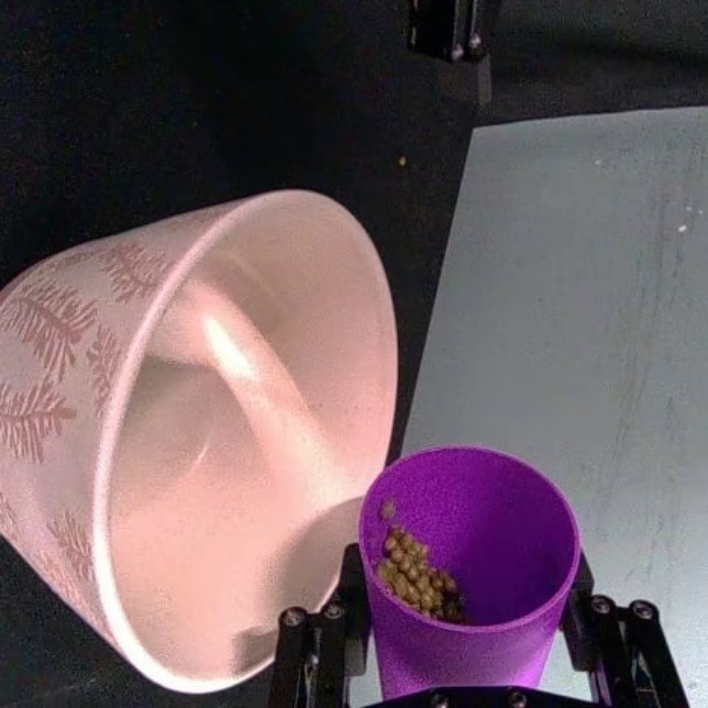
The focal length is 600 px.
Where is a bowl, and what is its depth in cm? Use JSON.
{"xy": [162, 435], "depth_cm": 21.3}
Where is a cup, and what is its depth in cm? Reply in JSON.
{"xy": [467, 557], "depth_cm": 16.7}
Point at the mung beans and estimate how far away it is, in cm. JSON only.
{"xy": [414, 576], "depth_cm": 16.2}
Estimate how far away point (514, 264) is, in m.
0.796
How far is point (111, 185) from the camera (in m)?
0.196
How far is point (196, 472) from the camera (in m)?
0.226
